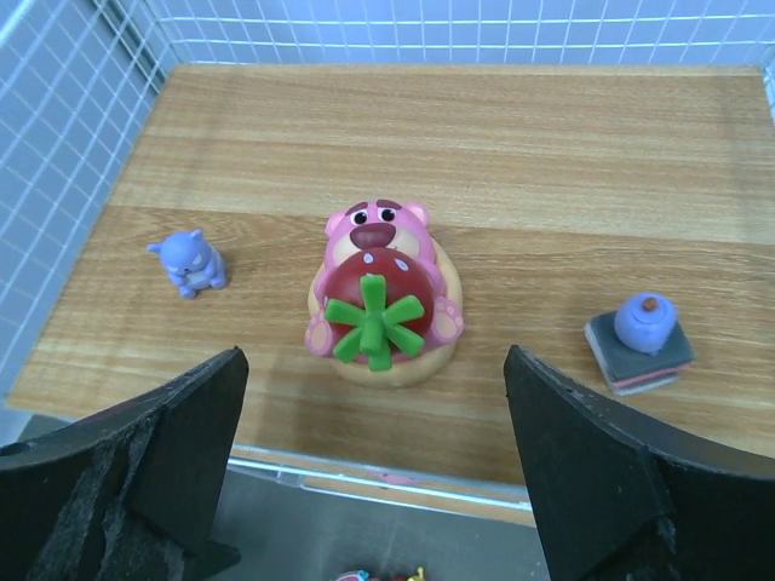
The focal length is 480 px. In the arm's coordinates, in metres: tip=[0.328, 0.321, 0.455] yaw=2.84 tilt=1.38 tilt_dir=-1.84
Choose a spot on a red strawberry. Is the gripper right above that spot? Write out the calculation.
Red strawberry: pixel (378, 297)
Spot straight below the gripper: (375, 358)
Gap right in the image ≈ 0.006 m
Gap up in the image ≈ 0.003 m
Image right, in the arm's axes = (cos(yaw), sin(yaw)) = (cos(2.84), sin(2.84)) = (-0.955, 0.297)
Image up, in the arm's axes = (-sin(yaw), cos(yaw)) = (-0.297, -0.955)
Move = gap right · image right + gap up · image up = 0.006 · (-0.955, 0.297) + 0.003 · (-0.297, -0.955) = (-0.007, -0.001) m
Goal = tip + move = (0.328, 0.321) + (-0.007, -0.001) = (0.321, 0.320) m
Length of the move = √((-0.007)² + (-0.001)²) = 0.007 m
Lined up (within 0.02 m)? 0.007 < 0.02, so yes
